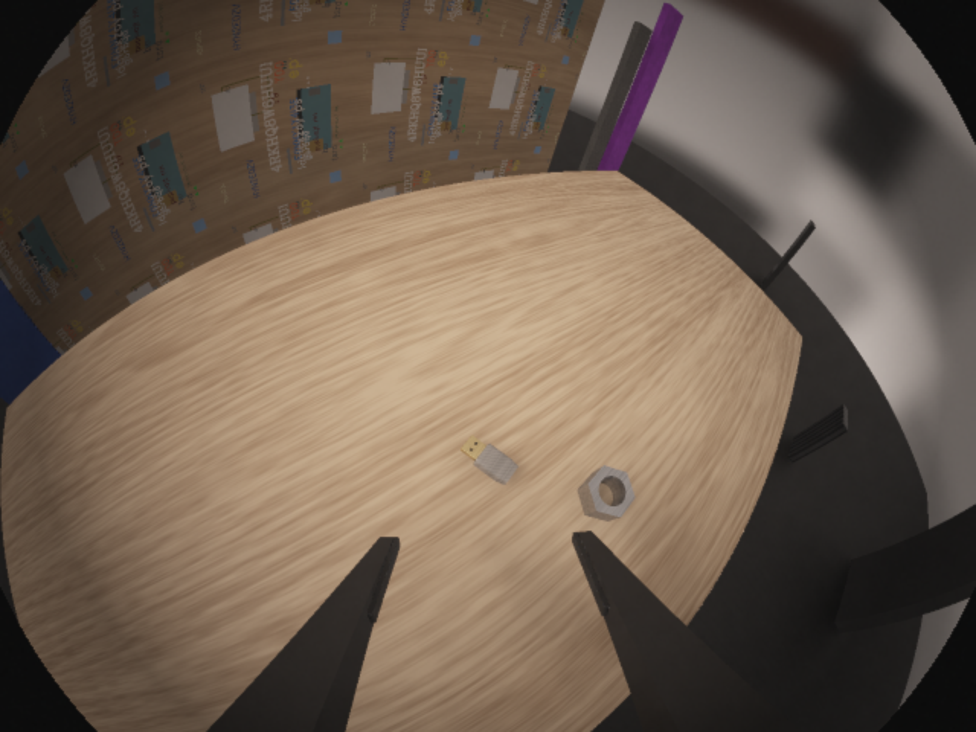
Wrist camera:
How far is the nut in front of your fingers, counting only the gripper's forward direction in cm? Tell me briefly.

It's 8.9 cm.

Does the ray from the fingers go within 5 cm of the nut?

No.

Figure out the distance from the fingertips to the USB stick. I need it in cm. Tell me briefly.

The USB stick is 8.9 cm away.

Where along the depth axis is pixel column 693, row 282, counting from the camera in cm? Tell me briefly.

Its depth is about 39.7 cm.

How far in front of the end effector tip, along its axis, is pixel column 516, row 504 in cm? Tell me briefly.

About 8.1 cm, forward only.

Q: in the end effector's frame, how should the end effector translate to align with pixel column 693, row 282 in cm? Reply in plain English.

29.6 cm to the right and 14.0 cm up to line up with pixel column 693, row 282.

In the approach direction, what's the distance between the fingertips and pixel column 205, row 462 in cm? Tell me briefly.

5.5 cm.

